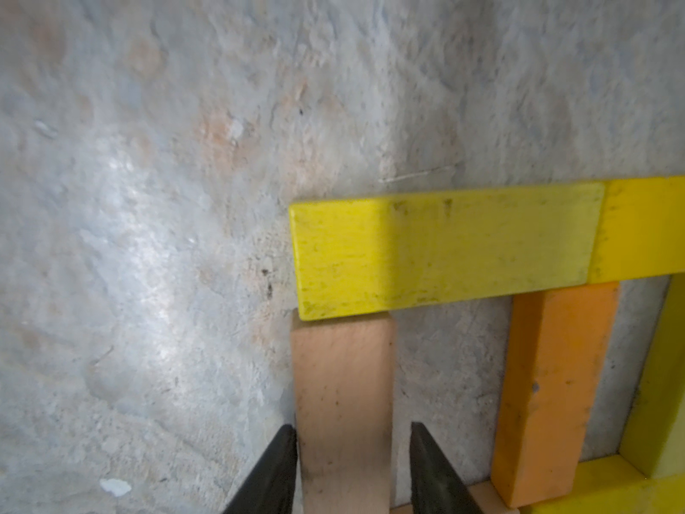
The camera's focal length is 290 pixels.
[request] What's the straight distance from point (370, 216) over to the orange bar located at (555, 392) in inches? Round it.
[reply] 4
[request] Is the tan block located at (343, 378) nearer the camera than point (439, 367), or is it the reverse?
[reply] tan block located at (343, 378)
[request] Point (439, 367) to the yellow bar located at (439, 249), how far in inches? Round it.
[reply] 2
